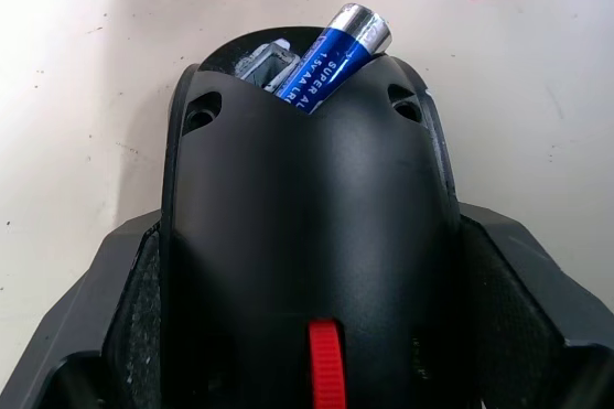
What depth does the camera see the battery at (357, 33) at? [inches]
3.7 inches
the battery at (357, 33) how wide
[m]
0.010 meters
